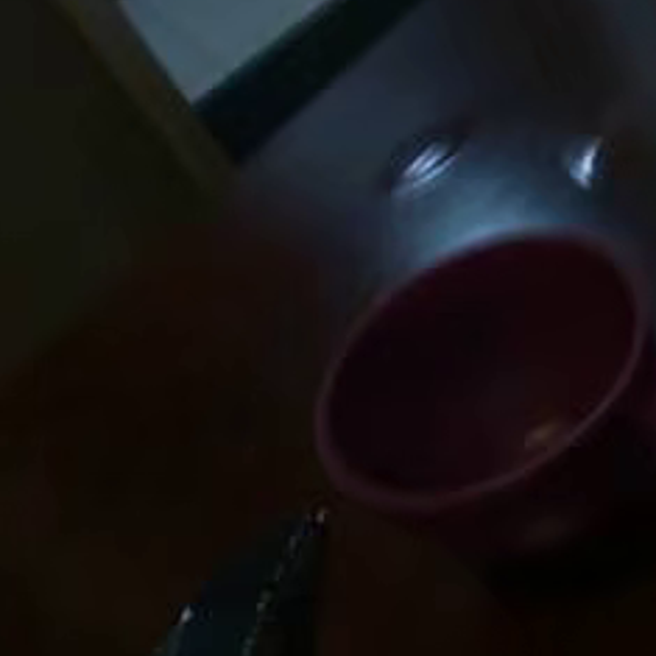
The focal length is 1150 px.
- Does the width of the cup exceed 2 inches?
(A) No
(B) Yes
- (B)
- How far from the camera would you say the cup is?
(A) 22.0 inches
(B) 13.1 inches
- (B)
